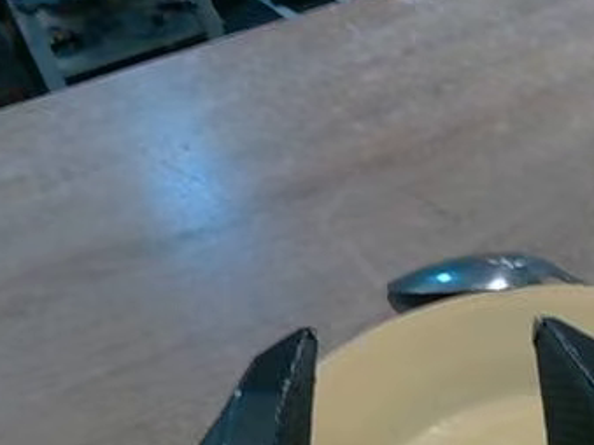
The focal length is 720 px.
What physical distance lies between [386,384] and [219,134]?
0.238 meters

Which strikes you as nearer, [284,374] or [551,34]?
[284,374]

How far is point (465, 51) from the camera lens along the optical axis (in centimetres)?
44.9

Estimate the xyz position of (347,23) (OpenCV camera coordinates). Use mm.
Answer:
(39, -145, 525)

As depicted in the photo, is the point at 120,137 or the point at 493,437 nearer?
the point at 493,437

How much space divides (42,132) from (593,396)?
0.443 metres

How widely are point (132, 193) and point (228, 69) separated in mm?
149

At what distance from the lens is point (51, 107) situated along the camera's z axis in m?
0.501

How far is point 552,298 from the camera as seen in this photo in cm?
22.7

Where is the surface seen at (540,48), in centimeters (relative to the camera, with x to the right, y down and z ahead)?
(15.2, -10.8, 43.3)

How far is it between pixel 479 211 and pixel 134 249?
0.161 metres

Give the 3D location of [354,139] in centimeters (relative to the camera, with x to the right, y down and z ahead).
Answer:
(3.2, -4.5, 38.6)

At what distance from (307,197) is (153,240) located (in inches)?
2.99

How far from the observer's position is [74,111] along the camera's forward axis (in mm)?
488

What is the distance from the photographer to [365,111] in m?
0.410

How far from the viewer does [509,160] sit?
13.34 inches

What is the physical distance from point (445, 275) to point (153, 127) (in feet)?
0.780

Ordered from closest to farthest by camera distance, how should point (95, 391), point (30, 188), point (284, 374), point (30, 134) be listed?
point (284, 374)
point (95, 391)
point (30, 188)
point (30, 134)

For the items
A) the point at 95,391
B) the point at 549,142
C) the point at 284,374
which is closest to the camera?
the point at 284,374

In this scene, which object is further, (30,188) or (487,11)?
(487,11)

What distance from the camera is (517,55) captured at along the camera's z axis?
0.430 m

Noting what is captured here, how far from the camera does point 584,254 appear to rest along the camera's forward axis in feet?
0.897

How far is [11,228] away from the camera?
0.382 metres
